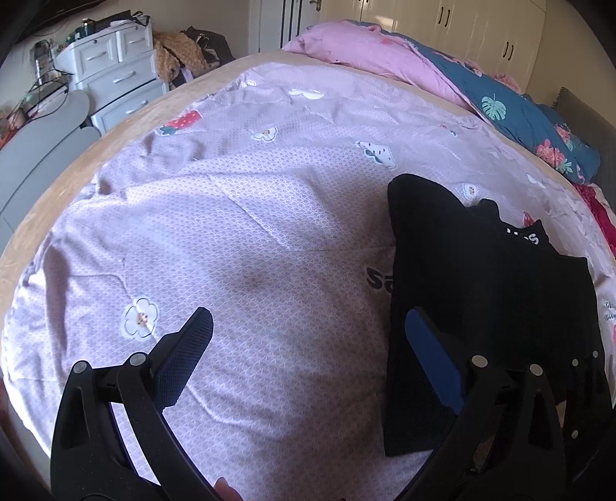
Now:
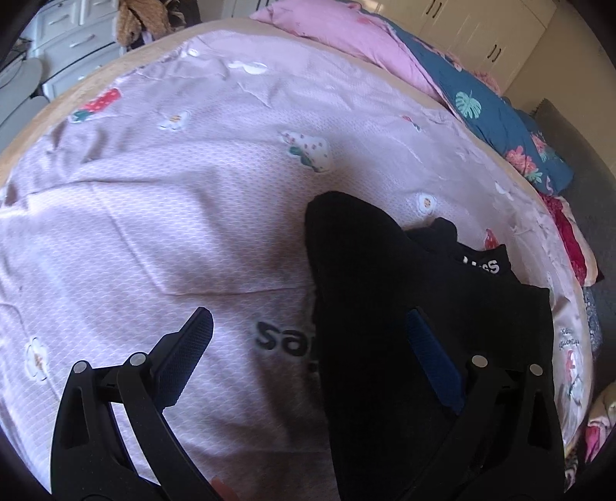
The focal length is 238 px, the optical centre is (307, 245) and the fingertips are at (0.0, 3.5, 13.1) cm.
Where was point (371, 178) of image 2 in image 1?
[425, 173]
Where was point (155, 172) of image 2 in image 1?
[263, 168]
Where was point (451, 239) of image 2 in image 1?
[495, 215]
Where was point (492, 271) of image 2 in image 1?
[533, 243]
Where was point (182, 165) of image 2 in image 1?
[285, 164]
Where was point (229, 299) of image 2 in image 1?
[342, 252]
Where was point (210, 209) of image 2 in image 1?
[318, 191]
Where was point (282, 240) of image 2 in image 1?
[373, 212]
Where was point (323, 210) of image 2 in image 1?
[400, 188]
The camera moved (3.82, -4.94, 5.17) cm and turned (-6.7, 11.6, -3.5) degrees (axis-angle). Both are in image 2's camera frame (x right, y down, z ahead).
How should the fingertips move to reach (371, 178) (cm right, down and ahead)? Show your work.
Same point in image 1: (425, 173)
Lens distortion: too large to triangulate
Depth ~ 24.2 cm
Right of the camera ~ 6.8 cm
Down from the camera ~ -7.2 cm
Offset = (right, down, depth) - fingertips = (6.8, -7.2, 24.2) - (0.0, 3.5, 13.1) = (6.8, -10.7, 11.1) cm
Between the fingers? no
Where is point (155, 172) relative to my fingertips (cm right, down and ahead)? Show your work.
Same point in image 1: (263, 168)
Lens distortion: too large to triangulate
Depth ~ 15.4 cm
Right of the camera ~ -12.1 cm
Down from the camera ~ -5.8 cm
Offset = (right, down, depth) - fingertips = (-12.1, -5.8, 15.4) - (0.0, 3.5, 13.1) = (-12.1, -9.3, 2.3) cm
Between the fingers? no
